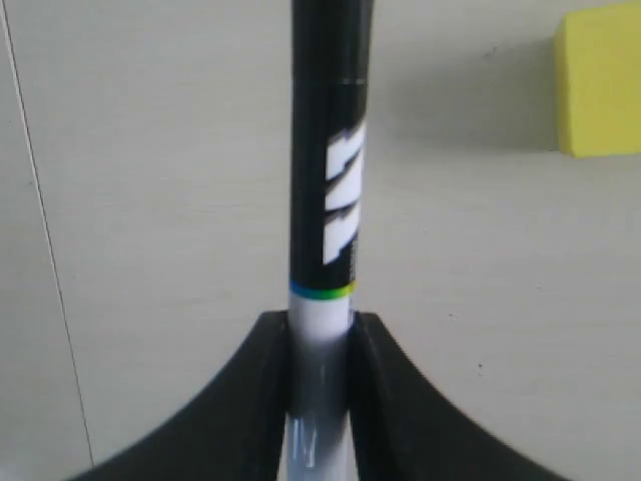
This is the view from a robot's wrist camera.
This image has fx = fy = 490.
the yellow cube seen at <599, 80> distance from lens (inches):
8.0
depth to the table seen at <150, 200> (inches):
14.5
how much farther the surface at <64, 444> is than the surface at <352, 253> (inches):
13.5
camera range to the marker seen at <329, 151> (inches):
3.6
